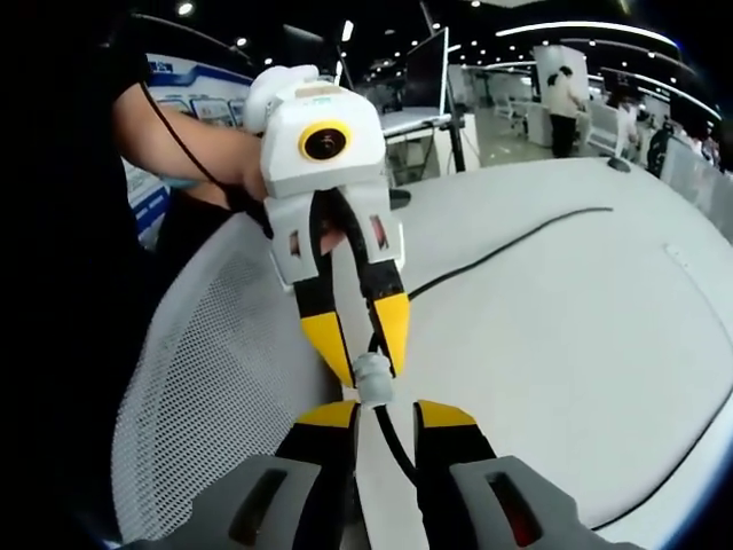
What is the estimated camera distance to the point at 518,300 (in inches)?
9.33

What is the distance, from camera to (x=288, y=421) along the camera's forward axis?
0.188 metres

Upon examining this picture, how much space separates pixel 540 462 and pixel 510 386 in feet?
0.252

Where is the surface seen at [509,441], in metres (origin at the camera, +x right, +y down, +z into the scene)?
(0.104, 0.124, 0.141)

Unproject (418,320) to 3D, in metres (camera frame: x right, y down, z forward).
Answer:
(0.044, 0.038, 0.257)

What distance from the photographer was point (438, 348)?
0.226 meters

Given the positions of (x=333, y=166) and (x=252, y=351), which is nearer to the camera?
(x=333, y=166)

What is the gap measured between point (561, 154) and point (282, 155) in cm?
383.3

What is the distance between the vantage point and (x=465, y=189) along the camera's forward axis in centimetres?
46.4

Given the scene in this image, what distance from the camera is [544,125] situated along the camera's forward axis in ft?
7.979

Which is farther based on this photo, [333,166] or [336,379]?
[336,379]

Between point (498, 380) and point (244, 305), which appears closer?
point (498, 380)

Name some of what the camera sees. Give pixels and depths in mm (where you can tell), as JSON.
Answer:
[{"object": "cable", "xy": [394, 446]}, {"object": "gland", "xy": [373, 377], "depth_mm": 123}]

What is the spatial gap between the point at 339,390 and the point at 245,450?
4.67 inches

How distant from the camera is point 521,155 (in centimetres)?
261.3

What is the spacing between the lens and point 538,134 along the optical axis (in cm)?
265.2

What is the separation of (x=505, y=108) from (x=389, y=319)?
5.062 m

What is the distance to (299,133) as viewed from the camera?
0.099 m
